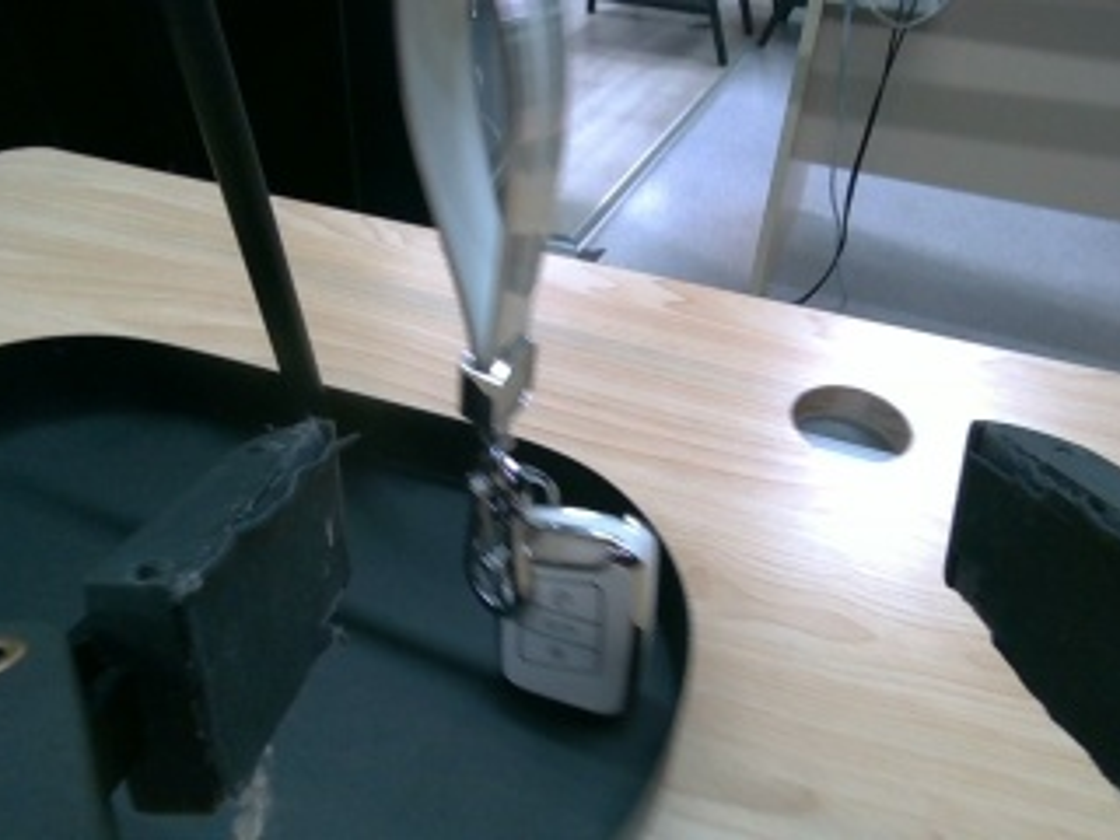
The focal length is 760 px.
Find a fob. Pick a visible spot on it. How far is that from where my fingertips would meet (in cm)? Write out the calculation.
Where the fingertips would meet: at (646, 463), depth: about 11.2 cm
Fob: at (579, 624), depth: about 18.3 cm
Ahead = object depth - fingertip depth = 18.3 - 11.2 = 7.1 cm
Right of the fingertips: about -1.1 cm
Down from the fingertips: about 4.3 cm
Total distance = sqrt(ahead^2 + right^2 + down^2) = sqrt(7.1^2 + (-1.1)^2 + 4.3^2) = 8.4 cm
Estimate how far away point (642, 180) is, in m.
2.06
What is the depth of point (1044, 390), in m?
0.34
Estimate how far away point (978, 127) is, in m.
1.19
